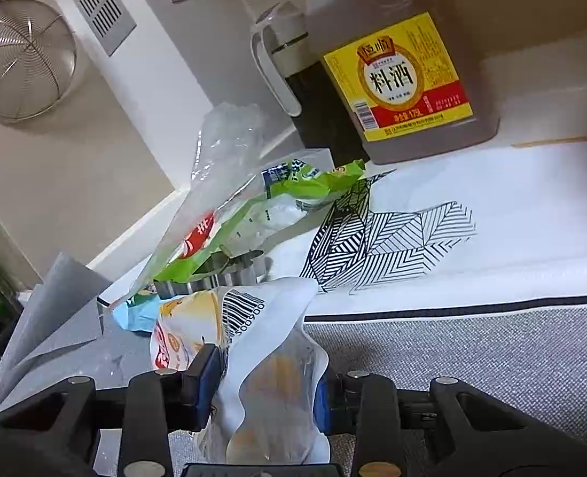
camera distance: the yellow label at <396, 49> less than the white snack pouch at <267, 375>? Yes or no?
no
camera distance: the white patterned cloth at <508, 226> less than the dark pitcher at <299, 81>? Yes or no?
yes
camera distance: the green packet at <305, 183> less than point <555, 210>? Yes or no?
no
